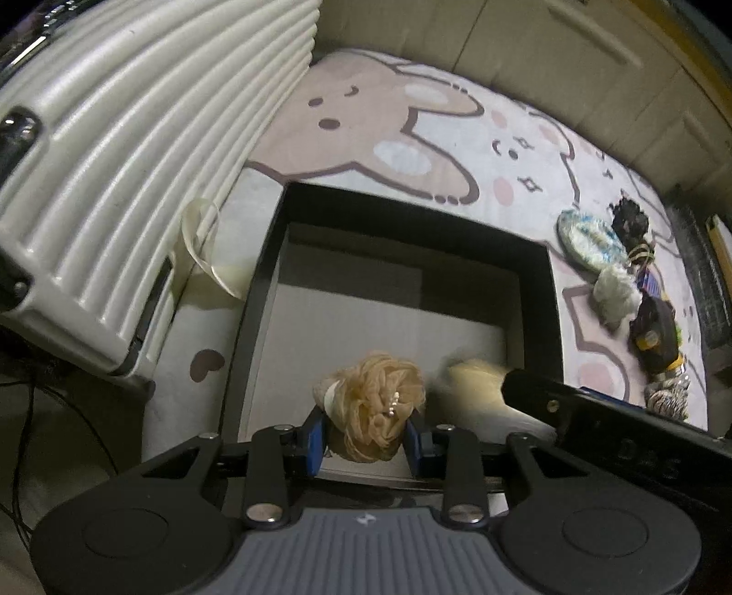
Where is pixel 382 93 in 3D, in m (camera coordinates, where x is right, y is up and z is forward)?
(0.023, 0.317, 0.368)

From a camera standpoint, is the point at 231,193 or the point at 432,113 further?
the point at 432,113

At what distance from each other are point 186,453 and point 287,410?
0.139 meters

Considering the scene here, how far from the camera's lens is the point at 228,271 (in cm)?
25.3

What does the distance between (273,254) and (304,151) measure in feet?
0.544

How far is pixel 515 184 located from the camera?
0.350 m

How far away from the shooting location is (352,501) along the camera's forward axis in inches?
8.18

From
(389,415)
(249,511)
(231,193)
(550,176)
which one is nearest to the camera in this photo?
(249,511)

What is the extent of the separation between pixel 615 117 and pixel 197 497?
2.472ft

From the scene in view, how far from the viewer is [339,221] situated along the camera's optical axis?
0.238 meters

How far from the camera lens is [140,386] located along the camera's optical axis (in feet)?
0.708

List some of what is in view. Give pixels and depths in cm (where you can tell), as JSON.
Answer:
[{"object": "pack", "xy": [471, 380]}, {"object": "tan frilly scrunchie", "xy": [375, 412], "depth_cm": 12.7}, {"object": "black open box", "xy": [412, 215], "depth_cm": 22.3}]

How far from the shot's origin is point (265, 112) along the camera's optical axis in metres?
0.301

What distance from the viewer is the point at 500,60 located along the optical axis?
0.396 meters

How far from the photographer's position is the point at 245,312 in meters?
0.169

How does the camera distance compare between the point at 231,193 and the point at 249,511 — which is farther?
the point at 231,193

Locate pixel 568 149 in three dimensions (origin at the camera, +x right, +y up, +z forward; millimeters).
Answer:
(336, 305, 430)

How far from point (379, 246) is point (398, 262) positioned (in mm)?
22
